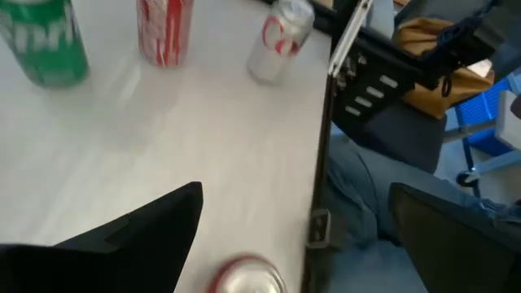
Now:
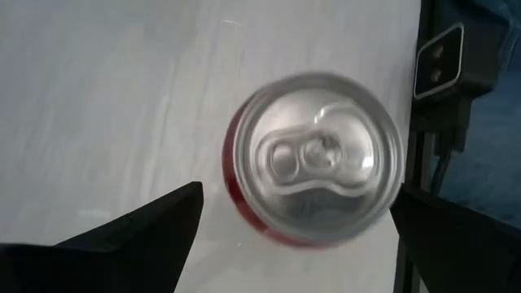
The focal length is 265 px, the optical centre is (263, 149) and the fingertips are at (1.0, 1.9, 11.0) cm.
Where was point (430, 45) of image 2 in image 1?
[315, 216]
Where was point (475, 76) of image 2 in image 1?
[335, 242]
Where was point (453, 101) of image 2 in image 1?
[325, 252]
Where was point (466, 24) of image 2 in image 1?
[330, 213]
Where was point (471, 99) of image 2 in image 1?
[333, 253]
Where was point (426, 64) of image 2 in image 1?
[313, 225]
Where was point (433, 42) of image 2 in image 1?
[317, 214]
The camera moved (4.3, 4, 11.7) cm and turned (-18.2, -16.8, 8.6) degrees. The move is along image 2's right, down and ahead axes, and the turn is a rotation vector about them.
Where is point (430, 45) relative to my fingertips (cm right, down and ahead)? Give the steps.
Match in image 1: (315, 216)
Lens distortion: small
With the camera's turn undone = (315, 216) rotated by (18.2, 16.8, -8.6) degrees = (405, 117)
Parallax in y = 117 - 45 = 72 px
Pixels from centre = 117 - 149 = -32 px
Depth = (focal length * move down - pixels from centre * move ahead) / parallax = (265 * 4 - (-32) * 11.7) / 72 = (1060 - (-374.4)) / 72 = 1434.4 / 72 = 19.9 cm
Right of the camera ~ 12.8 cm
Down from the camera ~ -7.9 cm
From the fingertips = (right, down, depth) - fingertips = (12.8, -7.9, 19.9) - (1.0, 1.9, 11.0) = (11.8, -9.8, 8.9) cm
Would closing now pinch that exact spot? no
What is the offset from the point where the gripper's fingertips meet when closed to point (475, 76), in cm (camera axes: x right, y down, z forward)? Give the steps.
Match in image 1: (335, 242)
Lens distortion: small
With the camera's turn undone = (335, 242) rotated by (18.2, 16.8, -8.6) degrees = (430, 142)
Parallax in y = 142 - 76 = 66 px
Pixels from centre = 142 - 149 = -7 px
Depth = (focal length * move down - pixels from centre * move ahead) / parallax = (265 * 4 - (-7) * 11.7) / 66 = (1060 - (-81.9)) / 66 = 1141.9 / 66 = 17.3 cm
Right of the camera ~ 14.1 cm
Down from the camera ~ -4.8 cm
From the fingertips = (right, down, depth) - fingertips = (14.1, -4.8, 17.3) - (1.0, 1.9, 11.0) = (13.1, -6.7, 6.3) cm
Would closing now pinch that exact spot? no
